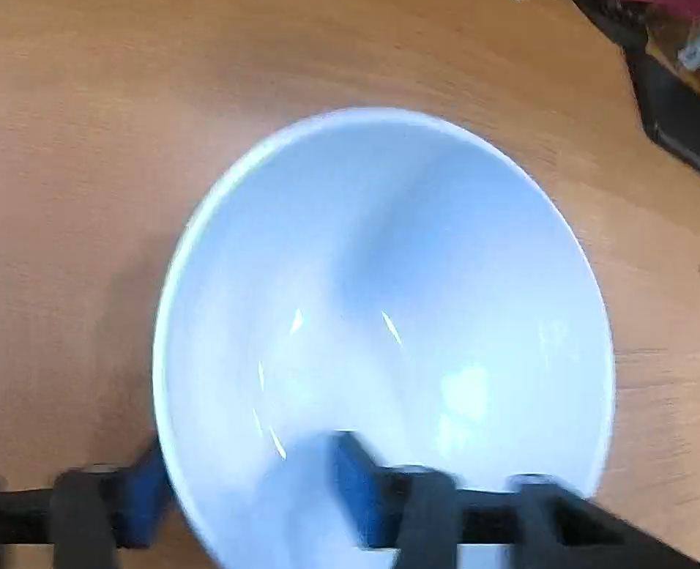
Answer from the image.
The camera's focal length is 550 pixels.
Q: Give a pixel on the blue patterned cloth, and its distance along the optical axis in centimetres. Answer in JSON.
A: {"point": null, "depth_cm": null}
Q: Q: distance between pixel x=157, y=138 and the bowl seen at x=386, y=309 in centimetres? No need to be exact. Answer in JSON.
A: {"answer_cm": 11}
